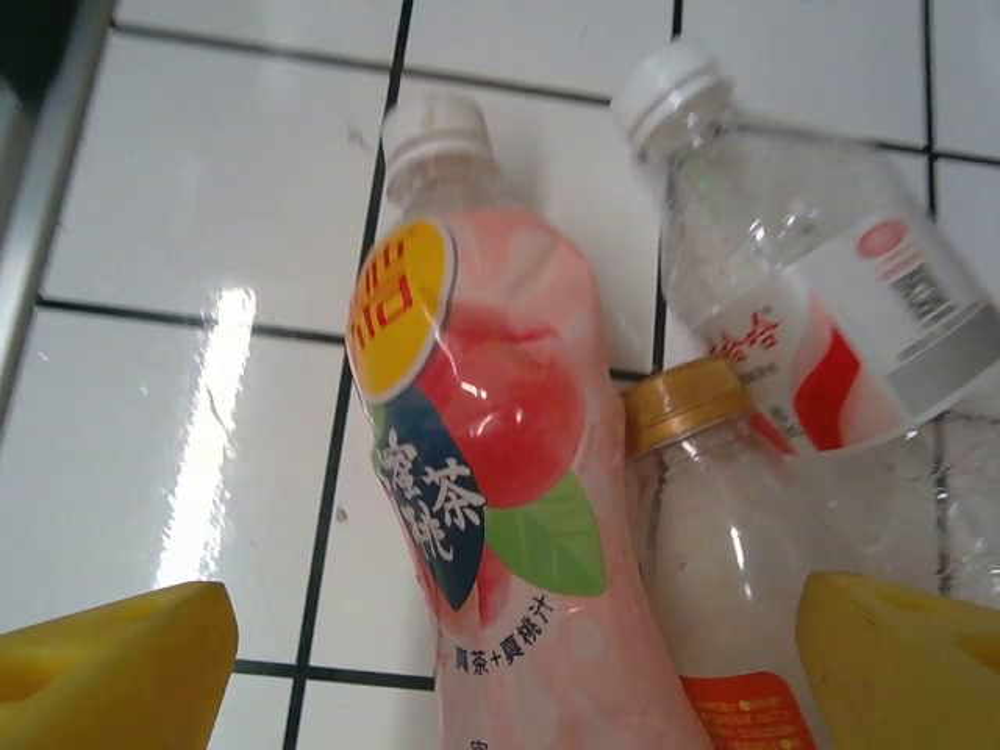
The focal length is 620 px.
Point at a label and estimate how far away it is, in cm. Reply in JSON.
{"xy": [866, 336], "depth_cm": 14.6}
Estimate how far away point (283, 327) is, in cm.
19.7
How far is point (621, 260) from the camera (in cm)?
21.1
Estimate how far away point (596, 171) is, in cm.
21.6
